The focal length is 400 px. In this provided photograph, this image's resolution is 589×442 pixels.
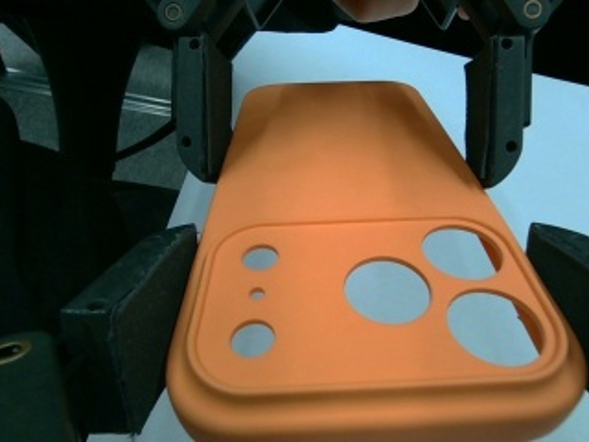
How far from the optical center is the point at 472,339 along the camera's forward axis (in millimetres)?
220

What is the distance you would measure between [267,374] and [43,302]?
0.219 m

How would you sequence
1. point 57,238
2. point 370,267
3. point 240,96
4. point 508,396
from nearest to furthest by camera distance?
point 508,396, point 370,267, point 57,238, point 240,96

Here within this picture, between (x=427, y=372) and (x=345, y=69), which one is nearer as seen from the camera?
(x=427, y=372)

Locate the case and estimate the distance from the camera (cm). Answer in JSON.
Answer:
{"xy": [370, 304], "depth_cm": 22.5}

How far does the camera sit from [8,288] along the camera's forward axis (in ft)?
0.728

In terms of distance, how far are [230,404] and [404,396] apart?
2.6 centimetres

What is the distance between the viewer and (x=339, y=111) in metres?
0.140

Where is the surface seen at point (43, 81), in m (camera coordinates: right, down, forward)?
(-0.740, -0.412, 1.240)

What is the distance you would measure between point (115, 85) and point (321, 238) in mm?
434

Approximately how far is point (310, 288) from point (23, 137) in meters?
1.265

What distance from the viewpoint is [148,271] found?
0.069 metres

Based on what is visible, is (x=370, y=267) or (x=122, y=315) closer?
(x=122, y=315)

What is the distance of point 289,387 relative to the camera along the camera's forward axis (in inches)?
2.39

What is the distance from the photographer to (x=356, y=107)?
0.142m

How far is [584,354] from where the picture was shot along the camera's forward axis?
0.220 feet

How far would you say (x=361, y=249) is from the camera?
80 millimetres

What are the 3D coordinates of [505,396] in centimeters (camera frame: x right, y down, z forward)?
(3.3, 2.7, 5.9)
